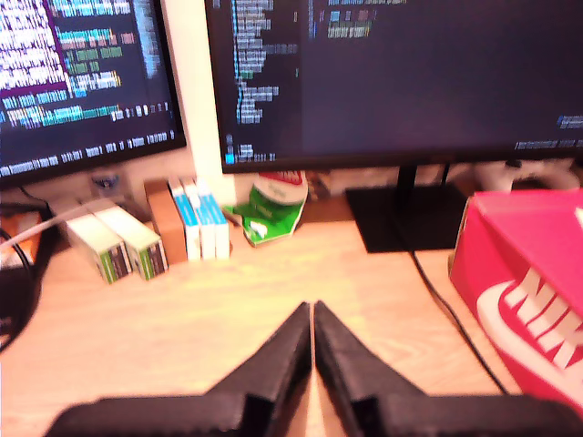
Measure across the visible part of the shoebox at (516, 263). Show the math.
Real size ≈ 18.8 cm
Opposite edges: (516, 193), (516, 381)
Size in the image = 381 - 193 = 188 px
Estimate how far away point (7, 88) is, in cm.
39.3
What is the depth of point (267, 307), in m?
0.459
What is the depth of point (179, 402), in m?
0.058
